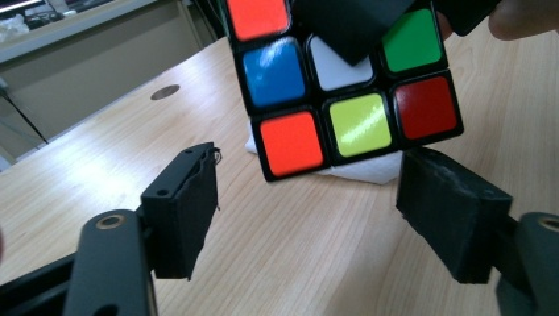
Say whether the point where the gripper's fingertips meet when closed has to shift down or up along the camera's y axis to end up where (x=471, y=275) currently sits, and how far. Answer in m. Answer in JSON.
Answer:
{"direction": "down", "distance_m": 0.024}

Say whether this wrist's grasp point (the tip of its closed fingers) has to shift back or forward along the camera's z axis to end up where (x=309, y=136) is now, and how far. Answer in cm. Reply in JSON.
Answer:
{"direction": "back", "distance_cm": 1.8}

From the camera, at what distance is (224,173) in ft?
0.84

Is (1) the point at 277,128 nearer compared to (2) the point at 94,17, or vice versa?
(1) the point at 277,128

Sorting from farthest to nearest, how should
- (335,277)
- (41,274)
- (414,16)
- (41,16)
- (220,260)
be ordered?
(41,16)
(220,260)
(335,277)
(414,16)
(41,274)

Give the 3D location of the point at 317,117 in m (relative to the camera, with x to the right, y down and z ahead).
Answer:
(0.013, -0.013, 0.094)

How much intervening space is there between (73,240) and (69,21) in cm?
151.9

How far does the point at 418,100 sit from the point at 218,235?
0.16 metres

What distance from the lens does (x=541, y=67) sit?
257 millimetres

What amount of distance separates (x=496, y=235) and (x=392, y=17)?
0.06 meters

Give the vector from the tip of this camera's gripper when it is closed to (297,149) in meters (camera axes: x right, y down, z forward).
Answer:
(-0.004, -0.009, -0.017)

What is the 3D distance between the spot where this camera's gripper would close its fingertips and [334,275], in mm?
78

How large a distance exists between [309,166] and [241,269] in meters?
0.11

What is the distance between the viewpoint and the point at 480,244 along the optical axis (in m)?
0.07

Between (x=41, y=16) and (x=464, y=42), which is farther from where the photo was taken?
(x=41, y=16)

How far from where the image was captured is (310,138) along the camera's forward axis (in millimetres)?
94

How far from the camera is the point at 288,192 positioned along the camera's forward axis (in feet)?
0.71

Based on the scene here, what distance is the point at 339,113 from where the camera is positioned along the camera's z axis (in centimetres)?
9.3

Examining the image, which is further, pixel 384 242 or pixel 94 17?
pixel 94 17

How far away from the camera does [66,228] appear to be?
9.89 inches

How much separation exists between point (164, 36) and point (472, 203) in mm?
1915

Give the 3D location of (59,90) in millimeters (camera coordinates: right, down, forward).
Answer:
(-1025, -316, 1331)

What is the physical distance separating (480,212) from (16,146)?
1.68 m

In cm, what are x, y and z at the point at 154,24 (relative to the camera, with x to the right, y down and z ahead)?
(-70.6, -76.5, 162.9)

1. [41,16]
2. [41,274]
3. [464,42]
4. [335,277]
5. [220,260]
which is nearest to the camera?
[41,274]

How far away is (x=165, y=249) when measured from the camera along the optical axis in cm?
7.4

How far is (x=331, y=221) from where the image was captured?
187mm
